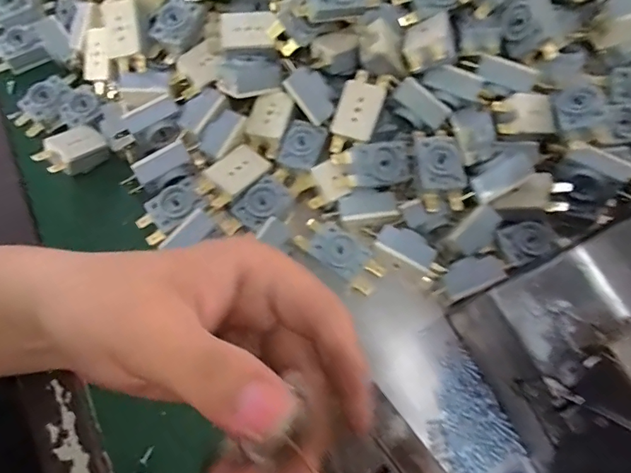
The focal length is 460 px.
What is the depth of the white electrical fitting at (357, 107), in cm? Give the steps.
Edge pixels: (365, 70), (334, 154)
Actual span ≈ 6.0 cm
Span in pixels = √((365 - 334)² + (154 - 70)²) = 90 px
Distance = focal length · actual span / span in pixels = 460 · 6.0 / 90 = 30.7 cm
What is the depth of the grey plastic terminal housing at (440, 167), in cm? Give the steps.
Edge pixels: (430, 136), (437, 210)
Actual span ≈ 4.7 cm
Span in pixels = √((437 - 430)² + (210 - 136)²) = 74 px
Distance = focal length · actual span / span in pixels = 460 · 4.7 / 74 = 29.2 cm
